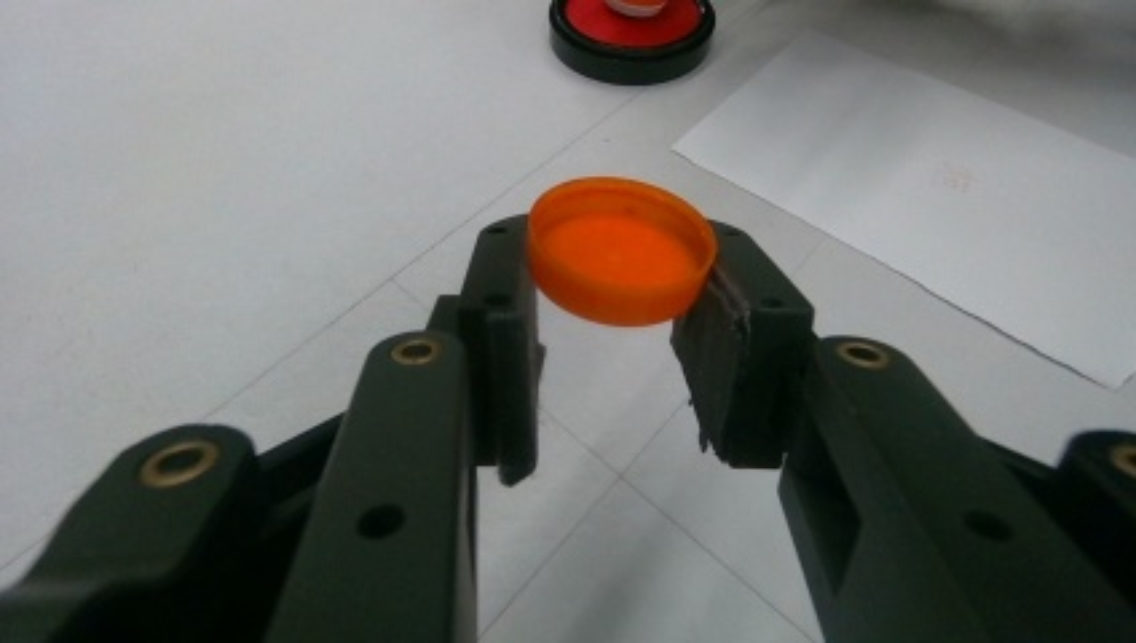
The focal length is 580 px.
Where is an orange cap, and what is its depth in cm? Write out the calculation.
Location: (620, 269)
Endpoints: (529, 251), (716, 251)
Size in the image = 716 - 529 = 187 px
Actual size: about 3.2 cm
Distance from the camera = focal length * actual size / size in the image = 580 * 3.2 / 187 = 9.9 cm
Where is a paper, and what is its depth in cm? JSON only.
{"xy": [925, 172], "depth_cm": 20.4}
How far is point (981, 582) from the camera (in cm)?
4.8
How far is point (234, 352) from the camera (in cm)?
16.3
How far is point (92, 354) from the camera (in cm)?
16.2
